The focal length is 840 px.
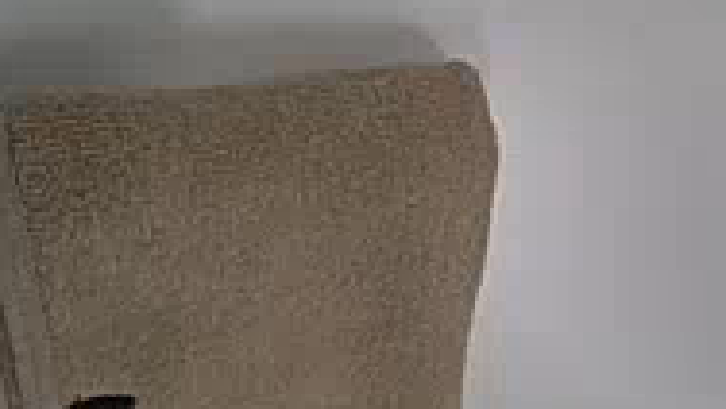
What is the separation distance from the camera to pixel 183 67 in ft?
0.841

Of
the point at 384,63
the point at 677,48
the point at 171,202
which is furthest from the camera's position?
the point at 677,48

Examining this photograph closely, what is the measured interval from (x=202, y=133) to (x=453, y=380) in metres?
0.155

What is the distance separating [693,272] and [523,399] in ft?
0.395

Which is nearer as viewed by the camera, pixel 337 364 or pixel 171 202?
pixel 171 202

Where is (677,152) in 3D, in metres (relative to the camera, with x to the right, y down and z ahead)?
(0.153, -0.025, 0.390)

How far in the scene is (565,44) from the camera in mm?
324

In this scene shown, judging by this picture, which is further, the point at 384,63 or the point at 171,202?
the point at 384,63

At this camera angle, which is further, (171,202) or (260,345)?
(260,345)

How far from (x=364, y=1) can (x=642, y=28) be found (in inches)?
5.31

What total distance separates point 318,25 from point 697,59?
0.193 metres

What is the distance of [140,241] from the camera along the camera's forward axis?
0.250 meters

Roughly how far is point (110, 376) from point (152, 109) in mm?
83

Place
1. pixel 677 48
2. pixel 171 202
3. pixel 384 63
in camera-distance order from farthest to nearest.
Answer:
pixel 677 48
pixel 384 63
pixel 171 202

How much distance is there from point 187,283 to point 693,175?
0.858 ft

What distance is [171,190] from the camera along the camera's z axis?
250 millimetres

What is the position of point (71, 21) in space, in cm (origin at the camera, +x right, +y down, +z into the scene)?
(-7.8, -5.0, 23.6)

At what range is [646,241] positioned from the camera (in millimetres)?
410

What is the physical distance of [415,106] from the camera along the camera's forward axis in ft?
0.910

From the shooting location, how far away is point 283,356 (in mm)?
300

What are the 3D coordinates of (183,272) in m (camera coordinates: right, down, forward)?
(-0.053, 0.020, 0.262)

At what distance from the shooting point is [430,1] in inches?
11.24

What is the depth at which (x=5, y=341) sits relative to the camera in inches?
9.83
